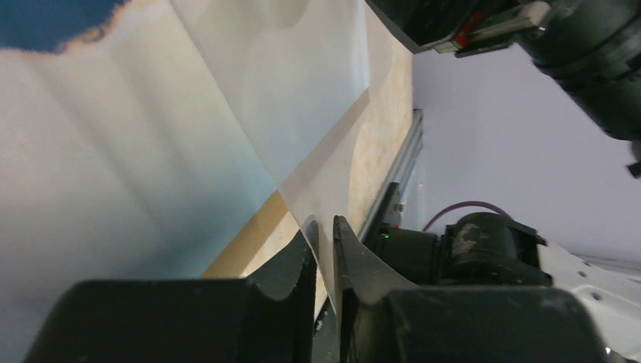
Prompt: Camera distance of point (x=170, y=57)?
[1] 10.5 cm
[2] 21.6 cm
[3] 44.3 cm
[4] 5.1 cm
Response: [1] 10.5 cm

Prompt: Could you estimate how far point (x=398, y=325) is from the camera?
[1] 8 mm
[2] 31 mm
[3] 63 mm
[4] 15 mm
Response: [2] 31 mm

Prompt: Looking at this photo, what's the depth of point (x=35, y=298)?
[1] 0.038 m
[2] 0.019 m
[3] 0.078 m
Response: [3] 0.078 m

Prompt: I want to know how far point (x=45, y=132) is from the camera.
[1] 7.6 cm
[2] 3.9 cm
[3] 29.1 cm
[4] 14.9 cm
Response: [1] 7.6 cm

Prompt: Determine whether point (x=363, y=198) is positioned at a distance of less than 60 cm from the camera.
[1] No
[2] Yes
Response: [2] Yes

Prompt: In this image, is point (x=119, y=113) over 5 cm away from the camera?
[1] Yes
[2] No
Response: [1] Yes

